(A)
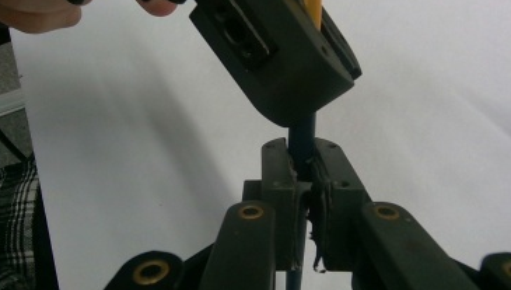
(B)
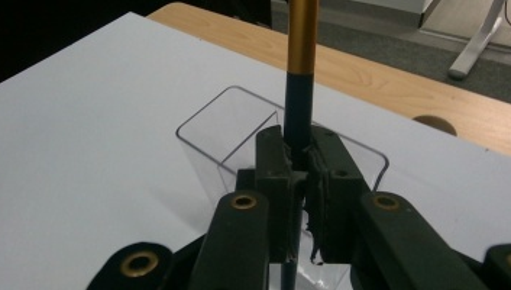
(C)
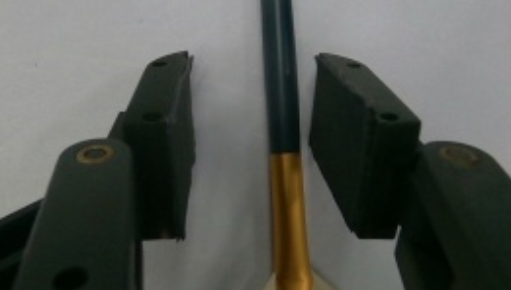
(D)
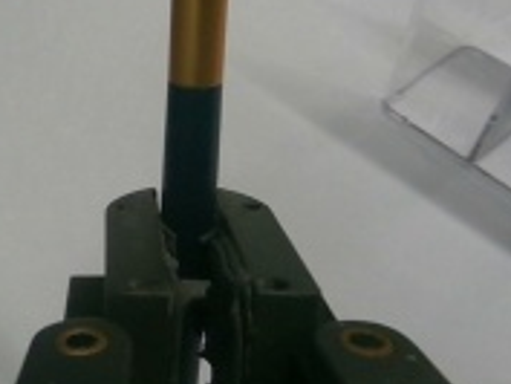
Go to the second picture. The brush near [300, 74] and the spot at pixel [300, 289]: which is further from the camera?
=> the spot at pixel [300, 289]
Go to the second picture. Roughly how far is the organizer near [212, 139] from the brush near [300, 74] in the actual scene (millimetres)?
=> 159mm
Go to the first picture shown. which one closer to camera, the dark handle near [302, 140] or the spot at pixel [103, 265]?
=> the dark handle near [302, 140]
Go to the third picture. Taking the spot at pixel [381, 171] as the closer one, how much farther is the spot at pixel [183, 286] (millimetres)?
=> 34mm
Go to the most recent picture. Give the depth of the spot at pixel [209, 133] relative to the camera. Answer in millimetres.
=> 92mm
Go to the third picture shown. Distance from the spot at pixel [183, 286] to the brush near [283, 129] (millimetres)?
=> 48mm
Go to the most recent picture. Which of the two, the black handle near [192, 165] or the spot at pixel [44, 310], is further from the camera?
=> the spot at pixel [44, 310]
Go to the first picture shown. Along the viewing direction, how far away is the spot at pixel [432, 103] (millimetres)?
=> 211mm
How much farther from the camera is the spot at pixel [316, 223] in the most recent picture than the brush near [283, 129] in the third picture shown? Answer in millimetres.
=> 131mm
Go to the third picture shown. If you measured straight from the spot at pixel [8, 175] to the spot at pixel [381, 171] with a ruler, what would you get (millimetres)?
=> 89mm
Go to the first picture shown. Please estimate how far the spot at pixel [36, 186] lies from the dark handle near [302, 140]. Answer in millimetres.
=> 275mm
